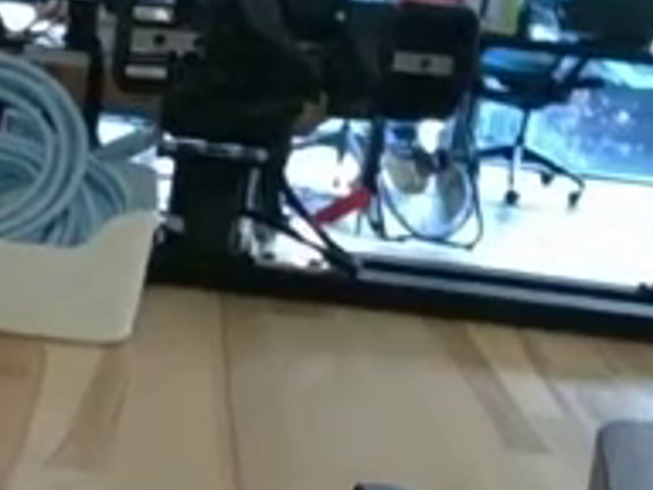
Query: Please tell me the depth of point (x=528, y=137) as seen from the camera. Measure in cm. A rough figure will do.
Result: Point (x=528, y=137) sits about 469 cm away.
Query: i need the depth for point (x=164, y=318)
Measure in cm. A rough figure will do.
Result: I'd say 69 cm.
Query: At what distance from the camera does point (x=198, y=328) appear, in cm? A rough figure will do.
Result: Somewhere near 69 cm.
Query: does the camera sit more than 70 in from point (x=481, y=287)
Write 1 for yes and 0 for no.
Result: 0
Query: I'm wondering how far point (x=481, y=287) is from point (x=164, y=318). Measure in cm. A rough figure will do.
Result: Best guess: 24 cm.
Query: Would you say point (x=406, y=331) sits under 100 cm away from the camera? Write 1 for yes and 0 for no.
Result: 1
